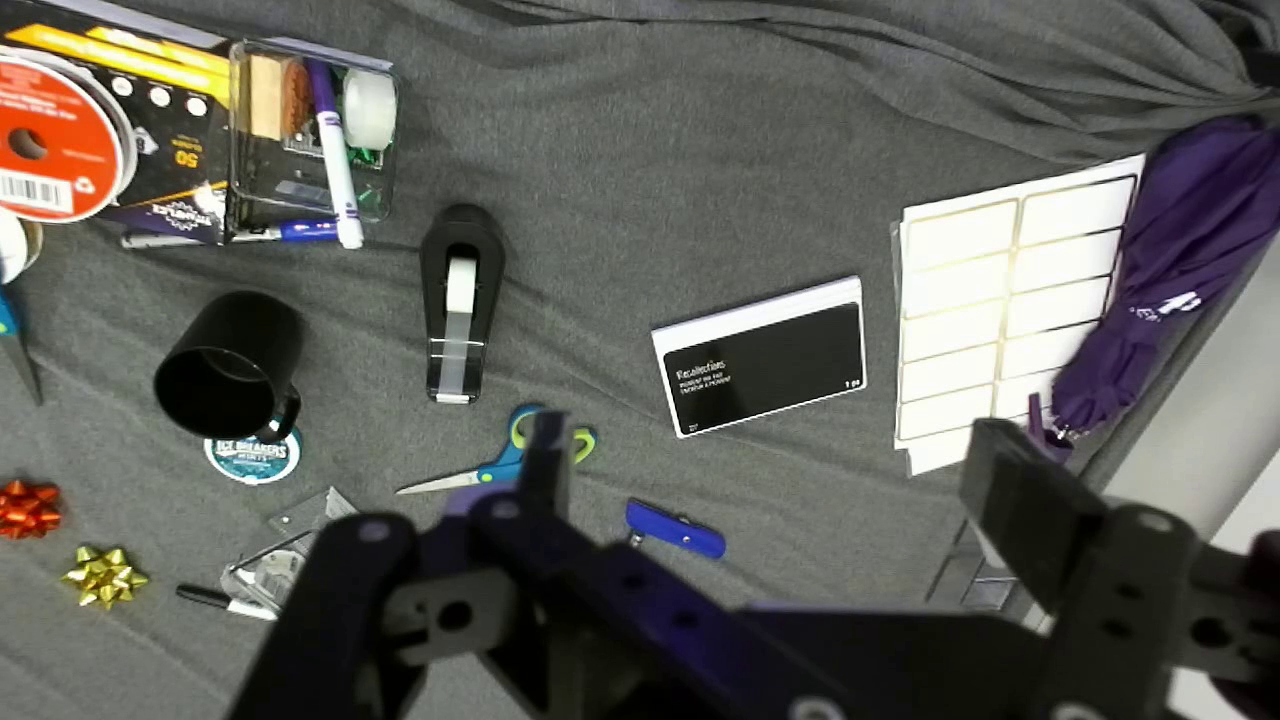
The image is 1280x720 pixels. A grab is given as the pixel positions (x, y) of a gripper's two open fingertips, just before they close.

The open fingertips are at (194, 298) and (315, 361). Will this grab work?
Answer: No

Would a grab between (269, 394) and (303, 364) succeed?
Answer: No

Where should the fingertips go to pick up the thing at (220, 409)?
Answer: [[165, 347], [287, 404]]

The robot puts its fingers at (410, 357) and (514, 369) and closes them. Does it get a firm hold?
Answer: No

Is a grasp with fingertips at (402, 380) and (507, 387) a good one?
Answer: No

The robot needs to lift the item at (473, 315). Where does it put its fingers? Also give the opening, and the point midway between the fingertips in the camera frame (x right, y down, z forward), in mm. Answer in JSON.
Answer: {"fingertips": [[412, 296], [509, 304]], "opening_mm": 76, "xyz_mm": [-144, -52, 592]}

